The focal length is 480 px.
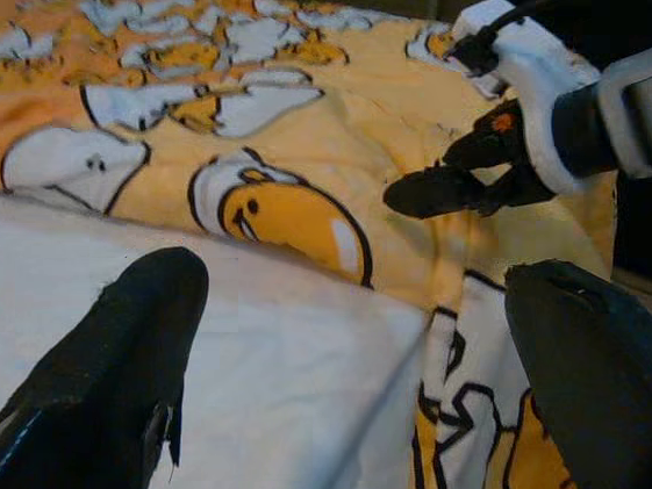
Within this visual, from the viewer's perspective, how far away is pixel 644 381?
6.3cm

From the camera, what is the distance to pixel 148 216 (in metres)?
0.39

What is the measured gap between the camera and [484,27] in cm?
24.1

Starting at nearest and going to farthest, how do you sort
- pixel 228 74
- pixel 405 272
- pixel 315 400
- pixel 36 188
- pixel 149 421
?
pixel 149 421, pixel 315 400, pixel 405 272, pixel 36 188, pixel 228 74

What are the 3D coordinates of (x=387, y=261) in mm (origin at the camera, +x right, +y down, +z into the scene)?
(42, 12, 330)

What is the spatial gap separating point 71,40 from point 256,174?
600 millimetres

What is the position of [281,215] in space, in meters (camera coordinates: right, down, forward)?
(-0.031, -0.020, 0.339)

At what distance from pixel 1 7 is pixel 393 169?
974mm

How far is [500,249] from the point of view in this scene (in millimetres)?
335

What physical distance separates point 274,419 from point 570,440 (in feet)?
0.71

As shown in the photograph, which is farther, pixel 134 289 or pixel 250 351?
pixel 250 351

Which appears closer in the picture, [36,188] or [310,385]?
[310,385]

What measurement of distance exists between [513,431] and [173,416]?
12.96 inches

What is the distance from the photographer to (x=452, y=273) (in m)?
0.33

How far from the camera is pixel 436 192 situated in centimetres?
29.9

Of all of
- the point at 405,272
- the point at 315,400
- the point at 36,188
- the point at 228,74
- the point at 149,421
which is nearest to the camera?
the point at 149,421

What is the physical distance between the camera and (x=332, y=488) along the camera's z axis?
10.17 inches

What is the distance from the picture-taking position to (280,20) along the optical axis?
2.653ft

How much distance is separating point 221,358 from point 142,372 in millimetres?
243

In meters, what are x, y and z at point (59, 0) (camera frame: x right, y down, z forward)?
(-0.540, -0.496, 0.950)

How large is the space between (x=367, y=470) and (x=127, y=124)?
359mm

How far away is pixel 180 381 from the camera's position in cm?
8.6

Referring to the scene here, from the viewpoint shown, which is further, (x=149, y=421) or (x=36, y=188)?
(x=36, y=188)
